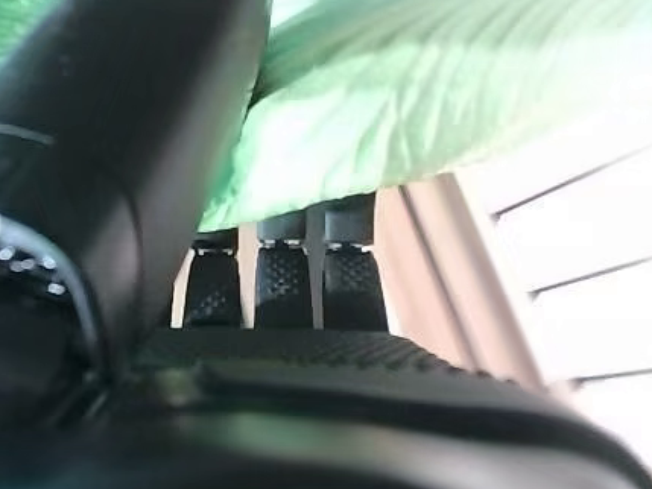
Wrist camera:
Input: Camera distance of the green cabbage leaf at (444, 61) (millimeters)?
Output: 118 mm
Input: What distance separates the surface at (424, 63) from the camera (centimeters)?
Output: 11.7 cm
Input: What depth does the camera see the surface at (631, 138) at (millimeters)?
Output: 387 mm
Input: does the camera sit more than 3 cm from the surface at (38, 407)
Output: yes
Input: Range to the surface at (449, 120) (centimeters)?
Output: 12.0 cm
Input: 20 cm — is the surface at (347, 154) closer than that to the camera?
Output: yes
